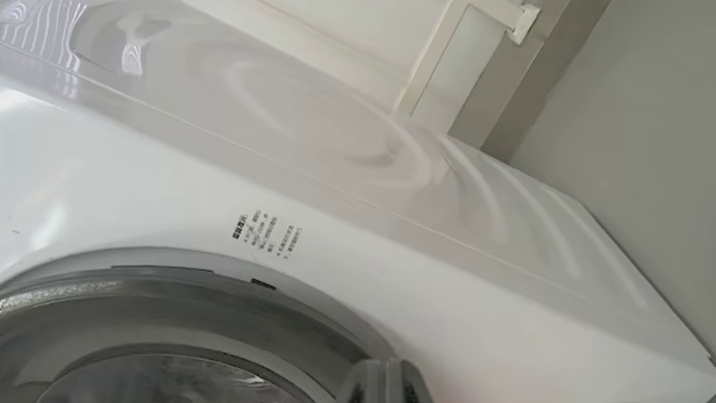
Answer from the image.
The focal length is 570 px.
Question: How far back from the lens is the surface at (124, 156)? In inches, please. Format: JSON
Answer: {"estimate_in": 16.6}

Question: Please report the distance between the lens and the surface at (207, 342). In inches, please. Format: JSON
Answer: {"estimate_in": 16.8}

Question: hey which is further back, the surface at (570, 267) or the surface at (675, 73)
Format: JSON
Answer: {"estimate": "surface at (675, 73)"}

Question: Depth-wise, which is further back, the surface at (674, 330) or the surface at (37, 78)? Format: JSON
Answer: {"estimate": "surface at (674, 330)"}

